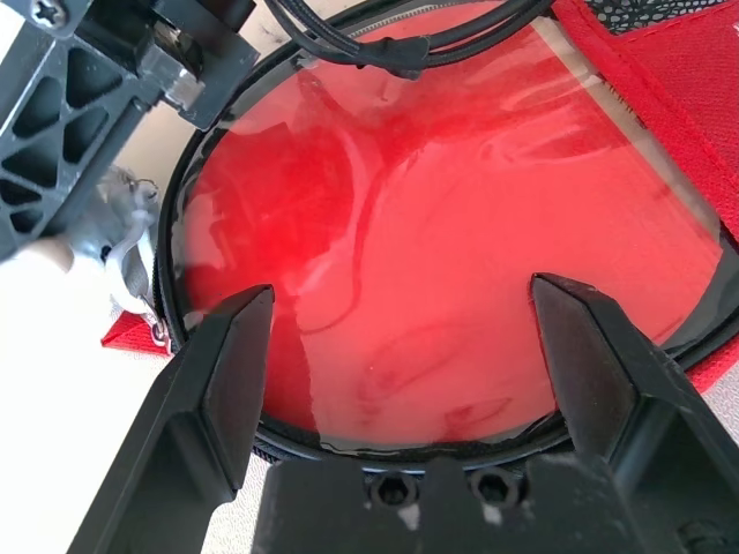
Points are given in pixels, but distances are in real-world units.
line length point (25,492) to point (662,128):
23cm.
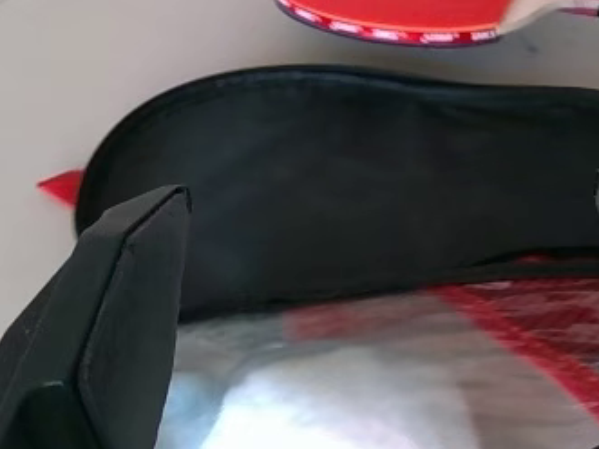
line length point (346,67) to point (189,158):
10cm.
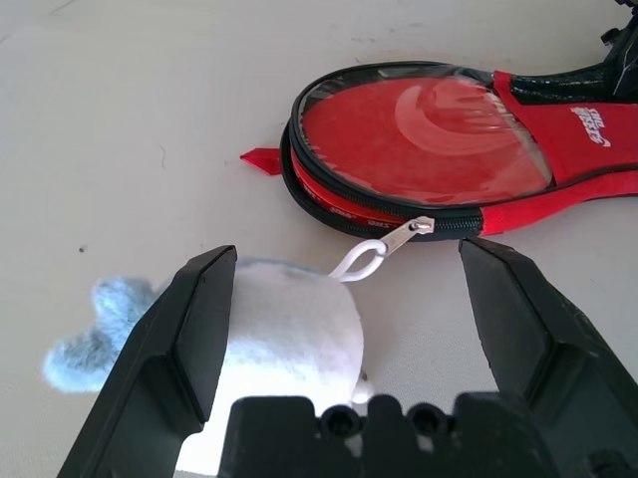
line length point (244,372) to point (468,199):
17cm.
